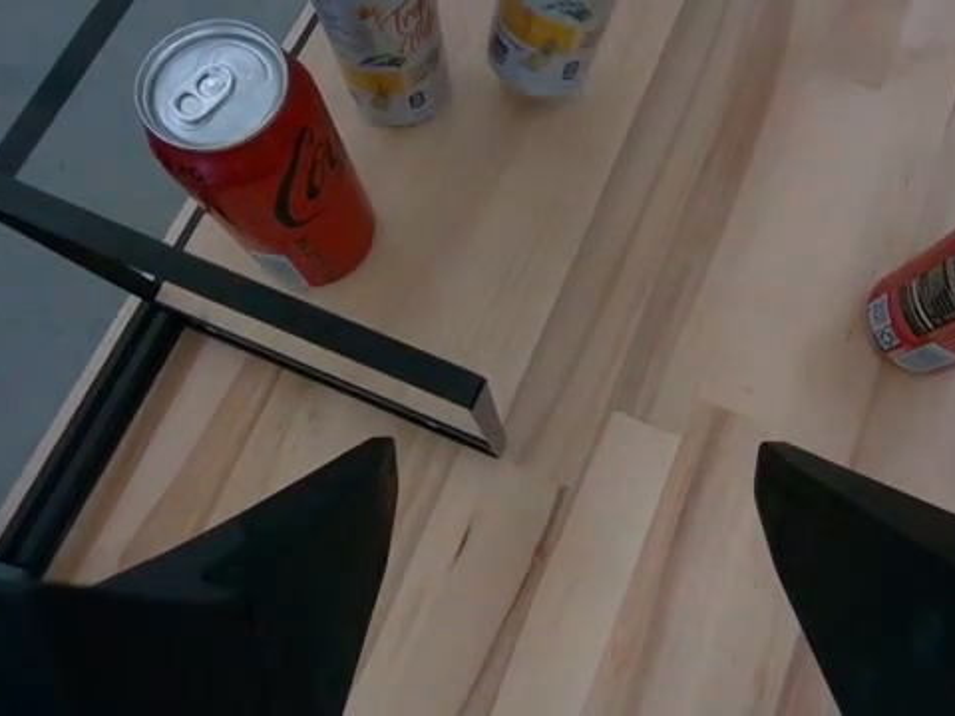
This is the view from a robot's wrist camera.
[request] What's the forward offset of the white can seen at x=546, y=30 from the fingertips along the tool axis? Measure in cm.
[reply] 23.6 centimeters more.
